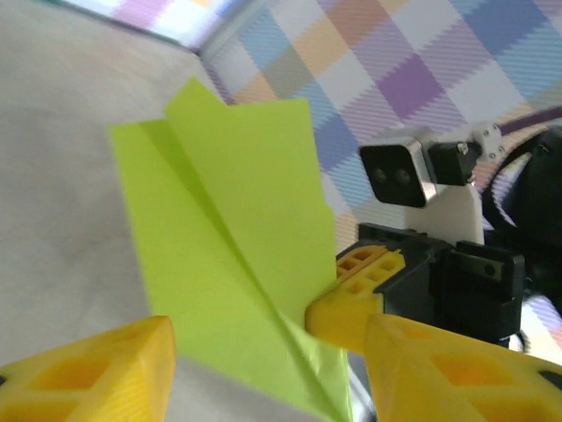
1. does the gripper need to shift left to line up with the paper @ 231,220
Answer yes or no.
Yes.
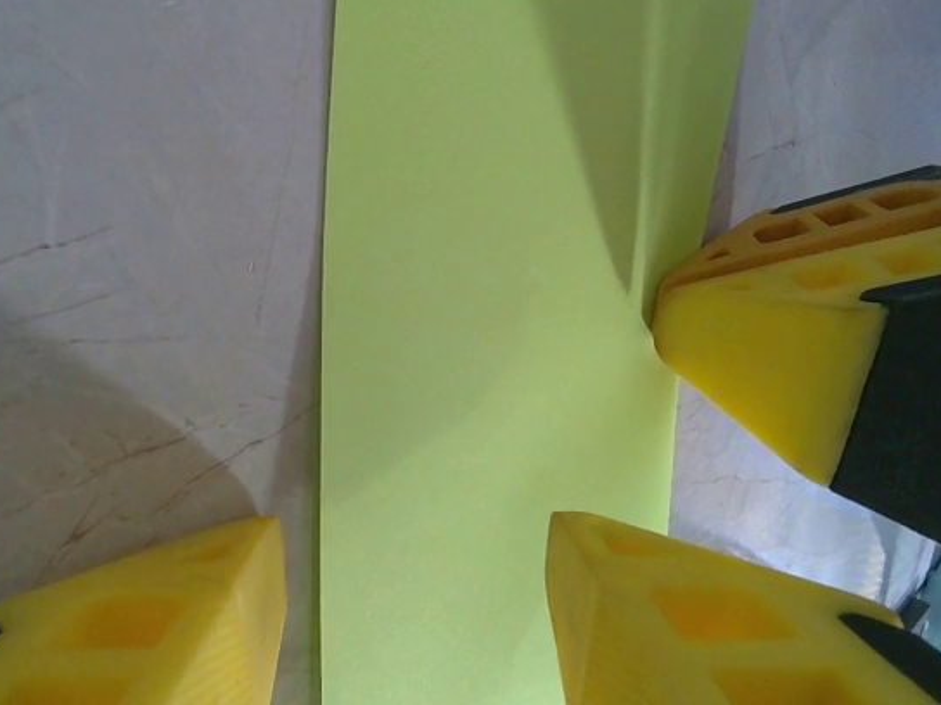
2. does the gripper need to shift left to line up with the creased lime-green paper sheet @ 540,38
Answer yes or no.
No.
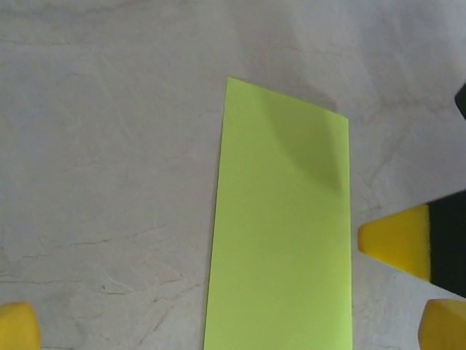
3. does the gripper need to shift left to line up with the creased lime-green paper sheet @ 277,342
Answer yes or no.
No.
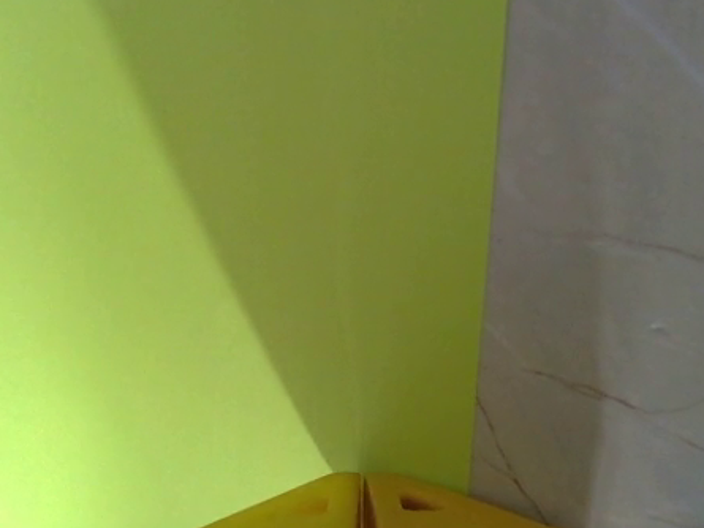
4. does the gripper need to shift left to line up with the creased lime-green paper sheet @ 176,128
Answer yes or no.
Yes.
